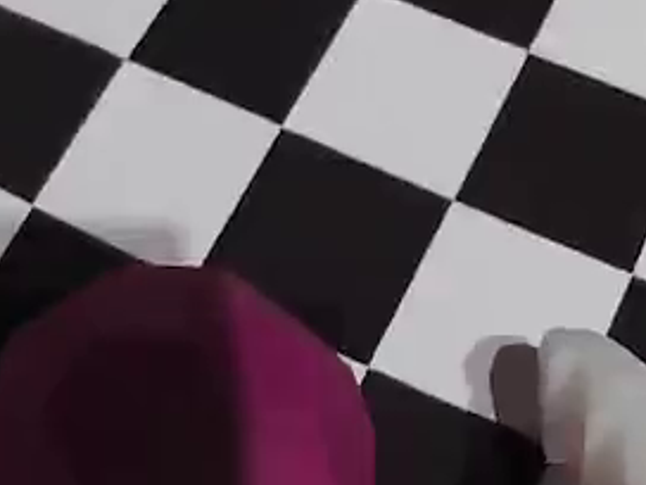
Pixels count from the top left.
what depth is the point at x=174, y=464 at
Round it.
I'd estimate 0.10 metres.

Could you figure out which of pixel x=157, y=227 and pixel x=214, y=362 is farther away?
The farther one is pixel x=157, y=227.

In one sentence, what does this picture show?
A dark magenta, faceted object and a pale, rounded object are seen close up over a black and white checkered surface.

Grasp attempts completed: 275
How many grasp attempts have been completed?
275 grasp attempts have been completed.

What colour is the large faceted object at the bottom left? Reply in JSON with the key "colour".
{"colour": "magenta"}

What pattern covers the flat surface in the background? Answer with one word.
Checkered

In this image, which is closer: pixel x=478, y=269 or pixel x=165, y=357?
Looks like pixel x=165, y=357.

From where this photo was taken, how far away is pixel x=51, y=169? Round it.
That's 0.14 metres.

